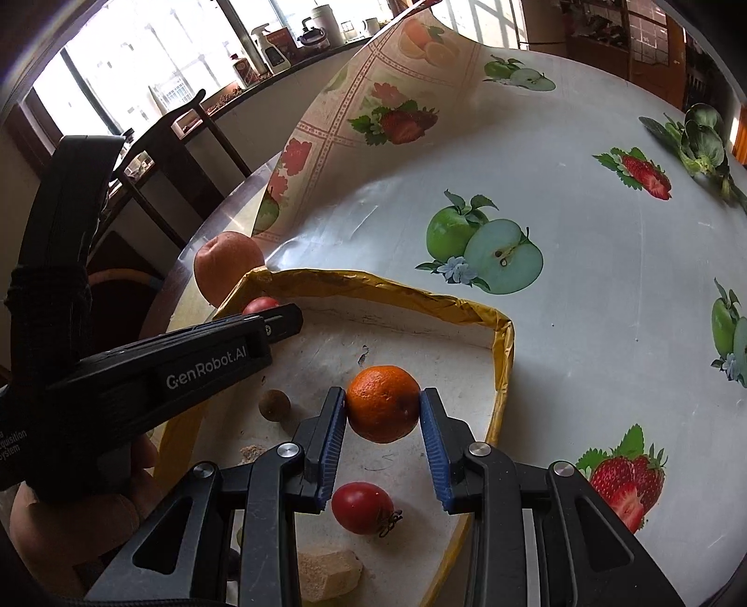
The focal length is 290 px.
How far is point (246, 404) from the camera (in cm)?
19.4
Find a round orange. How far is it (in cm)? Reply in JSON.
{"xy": [382, 399], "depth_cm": 11.4}
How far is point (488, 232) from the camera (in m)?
0.196
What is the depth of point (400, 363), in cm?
17.7
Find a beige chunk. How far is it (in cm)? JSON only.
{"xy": [333, 565], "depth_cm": 10.4}
